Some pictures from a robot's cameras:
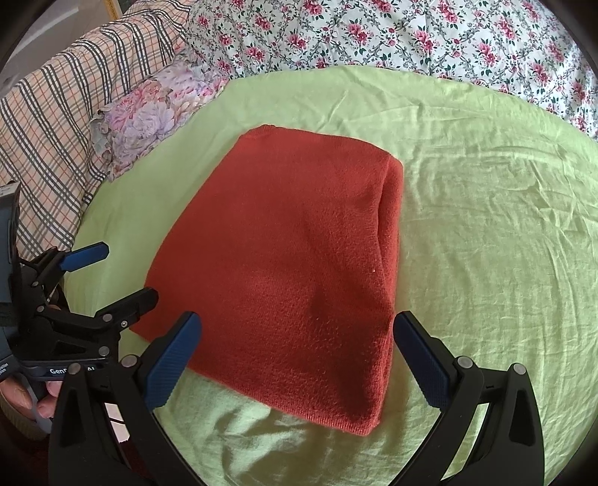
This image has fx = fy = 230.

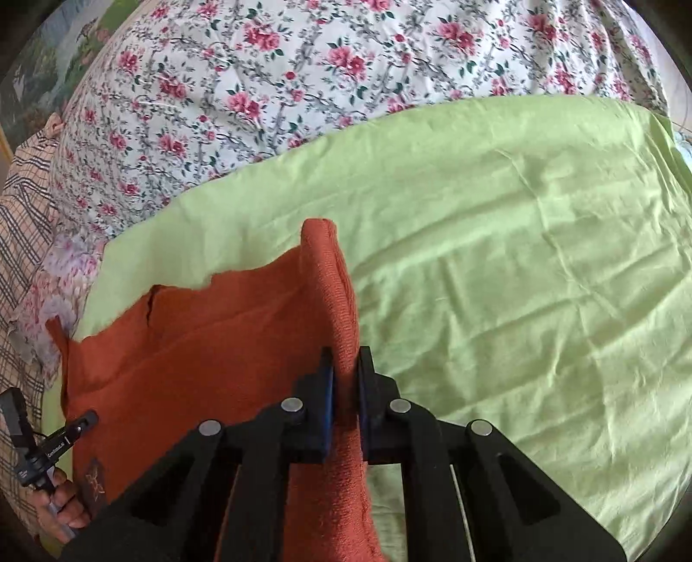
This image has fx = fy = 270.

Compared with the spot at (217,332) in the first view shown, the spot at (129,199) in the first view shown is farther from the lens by 232 mm.
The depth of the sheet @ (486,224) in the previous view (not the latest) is 177 mm.
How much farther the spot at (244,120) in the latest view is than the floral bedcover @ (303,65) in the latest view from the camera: 51 mm.
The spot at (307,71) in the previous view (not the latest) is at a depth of 439 mm.
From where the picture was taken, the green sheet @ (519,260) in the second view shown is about 157 mm away.
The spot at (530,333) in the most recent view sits 129 mm from the camera.
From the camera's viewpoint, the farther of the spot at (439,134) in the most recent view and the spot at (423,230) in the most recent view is the spot at (439,134) in the most recent view.
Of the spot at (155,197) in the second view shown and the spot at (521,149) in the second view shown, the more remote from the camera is the spot at (155,197) in the second view shown.
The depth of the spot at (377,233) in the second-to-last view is 178 mm.
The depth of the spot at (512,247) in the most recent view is 164 mm.
